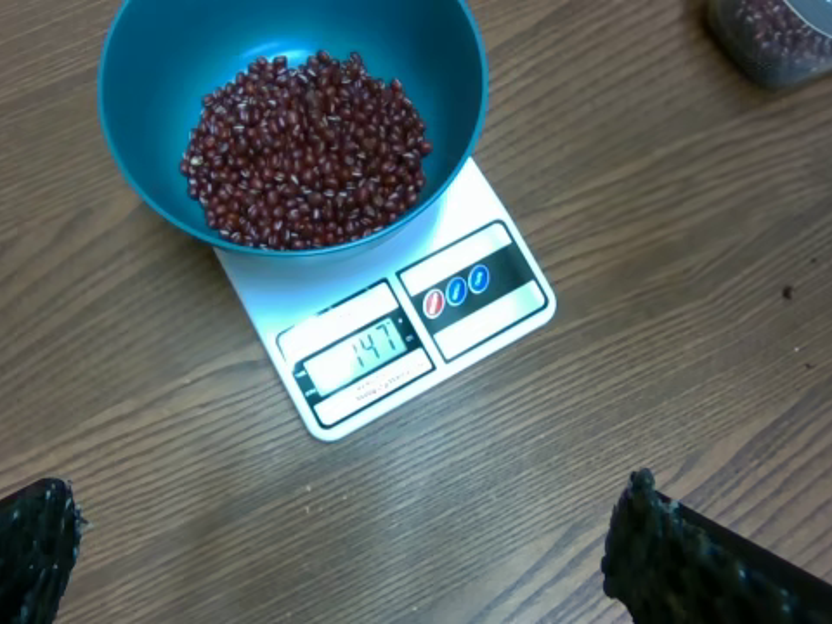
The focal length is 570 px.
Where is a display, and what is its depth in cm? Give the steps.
Pixel: (371, 347)
Endpoints: (312, 379), (400, 333)
Apparent span = √((400 − 312)² + (379 − 333)²) = 99 px
Actual span ≈ 5.2 cm
Depth = focal length × actual span ÷ apparent span = 570 × 5.2 ÷ 99 = 29.9 cm
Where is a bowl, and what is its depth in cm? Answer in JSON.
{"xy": [182, 44], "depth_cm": 28.1}
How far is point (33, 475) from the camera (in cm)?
29.5
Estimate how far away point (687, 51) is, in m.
0.367
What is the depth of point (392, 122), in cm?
29.2
